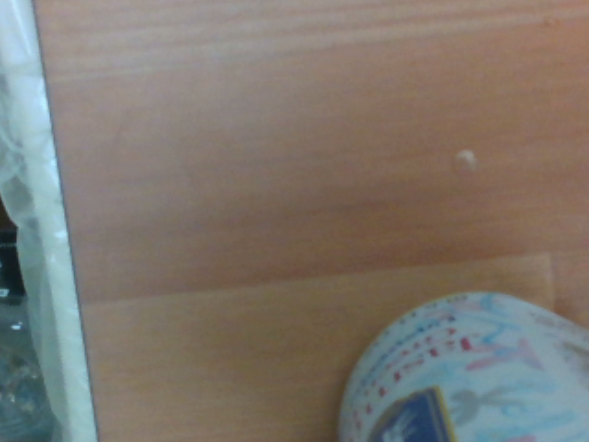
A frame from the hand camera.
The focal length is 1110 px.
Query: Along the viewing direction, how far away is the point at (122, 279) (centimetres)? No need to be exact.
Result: 22 centimetres.
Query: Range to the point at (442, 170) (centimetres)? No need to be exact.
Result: 22 centimetres.
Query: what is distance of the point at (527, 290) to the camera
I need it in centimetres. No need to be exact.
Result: 22 centimetres.
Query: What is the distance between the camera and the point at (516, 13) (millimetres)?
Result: 213 millimetres.
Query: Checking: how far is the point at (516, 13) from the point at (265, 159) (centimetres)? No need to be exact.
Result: 5 centimetres.
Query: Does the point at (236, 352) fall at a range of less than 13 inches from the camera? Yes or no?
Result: Yes.
